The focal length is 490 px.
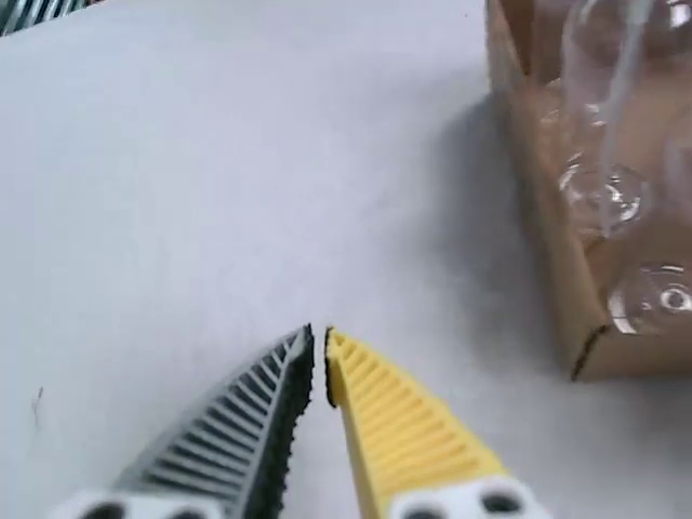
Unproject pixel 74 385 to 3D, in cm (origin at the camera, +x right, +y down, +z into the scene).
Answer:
(-12.6, 5.8, 22.6)

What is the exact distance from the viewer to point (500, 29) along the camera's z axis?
0.198 meters

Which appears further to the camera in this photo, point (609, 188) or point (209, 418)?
point (609, 188)

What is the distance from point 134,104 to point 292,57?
11.2cm

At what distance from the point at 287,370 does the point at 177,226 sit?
6.84 inches

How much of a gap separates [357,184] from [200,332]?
104 millimetres

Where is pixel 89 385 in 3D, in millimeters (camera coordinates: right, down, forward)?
(-118, 57, 224)

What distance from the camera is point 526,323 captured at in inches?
7.46

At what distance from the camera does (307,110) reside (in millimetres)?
284

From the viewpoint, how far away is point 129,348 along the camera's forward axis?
229 millimetres

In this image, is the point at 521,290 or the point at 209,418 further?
the point at 521,290

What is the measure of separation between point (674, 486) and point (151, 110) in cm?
33.1

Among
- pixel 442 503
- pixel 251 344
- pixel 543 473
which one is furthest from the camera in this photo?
pixel 251 344

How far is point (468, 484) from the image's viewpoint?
0.265 feet

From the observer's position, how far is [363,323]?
20.7 centimetres

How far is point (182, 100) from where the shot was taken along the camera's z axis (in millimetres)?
318

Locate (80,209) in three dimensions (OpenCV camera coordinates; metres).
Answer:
(-0.157, -0.030, 0.288)

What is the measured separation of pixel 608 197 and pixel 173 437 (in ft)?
0.602

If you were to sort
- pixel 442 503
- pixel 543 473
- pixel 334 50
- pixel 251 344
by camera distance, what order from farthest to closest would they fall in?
pixel 334 50 → pixel 251 344 → pixel 543 473 → pixel 442 503

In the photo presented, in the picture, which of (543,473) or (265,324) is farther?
(265,324)

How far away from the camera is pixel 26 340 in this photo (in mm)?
247

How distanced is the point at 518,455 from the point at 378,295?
0.267 ft

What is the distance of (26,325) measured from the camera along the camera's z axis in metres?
0.252
